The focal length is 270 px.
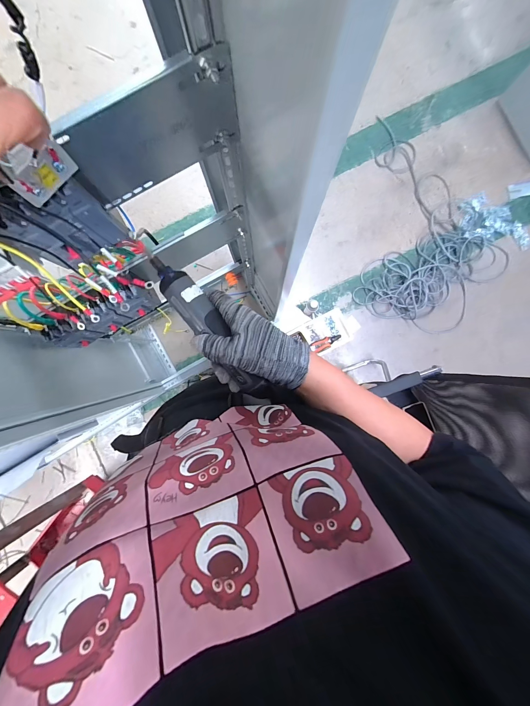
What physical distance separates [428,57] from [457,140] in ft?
1.132

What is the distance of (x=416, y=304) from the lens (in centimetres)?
122.6

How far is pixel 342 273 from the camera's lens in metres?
1.263

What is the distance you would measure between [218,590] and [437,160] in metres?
1.630

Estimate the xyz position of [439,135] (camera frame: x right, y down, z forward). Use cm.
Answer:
(78.9, -98.3, 120.0)

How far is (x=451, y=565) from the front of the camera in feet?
0.758

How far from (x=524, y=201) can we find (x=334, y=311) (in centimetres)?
89.4

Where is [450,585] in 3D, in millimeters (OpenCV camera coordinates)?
(161, 201, 230)

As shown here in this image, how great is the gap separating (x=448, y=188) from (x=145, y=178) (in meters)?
1.372

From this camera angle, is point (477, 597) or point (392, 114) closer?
point (477, 597)

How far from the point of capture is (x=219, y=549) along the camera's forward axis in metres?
0.152

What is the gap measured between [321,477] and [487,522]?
0.503 ft

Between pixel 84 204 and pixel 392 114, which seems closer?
pixel 84 204

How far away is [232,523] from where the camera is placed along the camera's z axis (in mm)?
165

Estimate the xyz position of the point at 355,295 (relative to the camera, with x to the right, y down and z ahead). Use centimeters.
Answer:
(43.8, -28.0, 128.4)

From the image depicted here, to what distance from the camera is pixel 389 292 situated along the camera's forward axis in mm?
1240

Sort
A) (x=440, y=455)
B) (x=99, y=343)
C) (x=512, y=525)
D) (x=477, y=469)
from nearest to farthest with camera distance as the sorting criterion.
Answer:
(x=512, y=525) < (x=477, y=469) < (x=440, y=455) < (x=99, y=343)

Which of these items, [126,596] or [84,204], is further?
[84,204]

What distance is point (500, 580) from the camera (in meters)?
0.206

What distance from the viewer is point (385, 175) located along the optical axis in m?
1.264

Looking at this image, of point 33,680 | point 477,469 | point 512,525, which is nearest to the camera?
point 33,680

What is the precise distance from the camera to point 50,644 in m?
0.117

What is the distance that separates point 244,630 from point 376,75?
5.898 ft
